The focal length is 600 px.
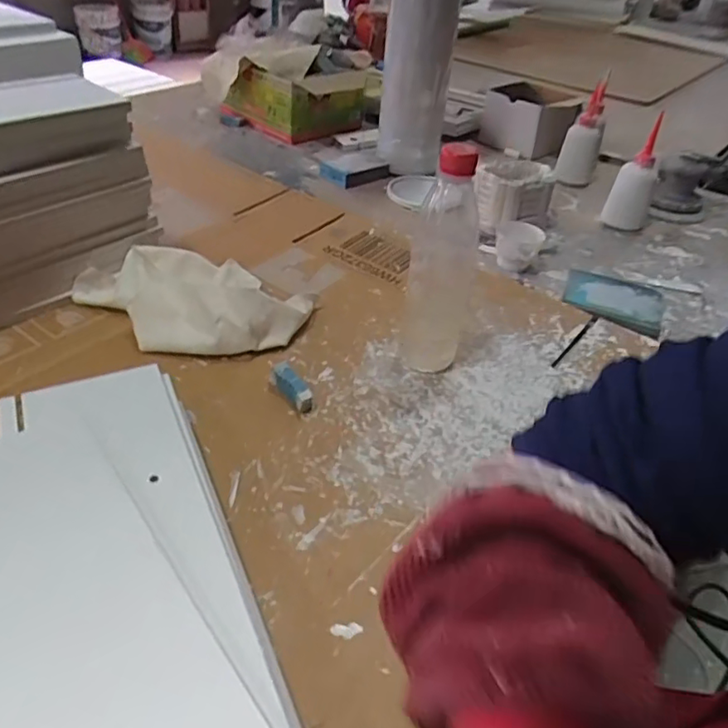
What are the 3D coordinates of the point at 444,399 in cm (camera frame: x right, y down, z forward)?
(8.0, 3.5, 58.9)

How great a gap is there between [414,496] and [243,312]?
0.25 metres

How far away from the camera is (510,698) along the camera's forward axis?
208mm

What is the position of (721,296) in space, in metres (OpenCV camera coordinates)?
(0.474, -0.090, 0.792)

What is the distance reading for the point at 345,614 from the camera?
1.342 feet

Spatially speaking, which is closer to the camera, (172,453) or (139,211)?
(172,453)

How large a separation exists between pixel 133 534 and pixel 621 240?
2.706 feet

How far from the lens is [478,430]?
0.56 metres

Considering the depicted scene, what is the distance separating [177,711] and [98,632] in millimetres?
66

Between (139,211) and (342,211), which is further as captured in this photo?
(342,211)

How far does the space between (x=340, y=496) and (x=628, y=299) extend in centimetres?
47.4

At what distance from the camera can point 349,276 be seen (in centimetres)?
75.2

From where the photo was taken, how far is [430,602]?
24.7cm

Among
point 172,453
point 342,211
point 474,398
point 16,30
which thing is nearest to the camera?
point 172,453

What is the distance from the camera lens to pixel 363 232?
0.83 metres

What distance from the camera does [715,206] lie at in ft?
3.35

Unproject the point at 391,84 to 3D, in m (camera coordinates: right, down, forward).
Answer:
(0.044, -0.440, 0.939)

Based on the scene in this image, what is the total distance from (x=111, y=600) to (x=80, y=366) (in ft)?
1.00

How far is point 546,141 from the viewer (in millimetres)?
1140

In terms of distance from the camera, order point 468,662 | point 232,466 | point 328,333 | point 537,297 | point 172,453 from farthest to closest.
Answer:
point 537,297 → point 328,333 → point 232,466 → point 172,453 → point 468,662

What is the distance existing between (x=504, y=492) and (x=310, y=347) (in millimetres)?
406

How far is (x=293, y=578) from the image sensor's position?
425 mm

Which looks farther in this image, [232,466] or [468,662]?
[232,466]
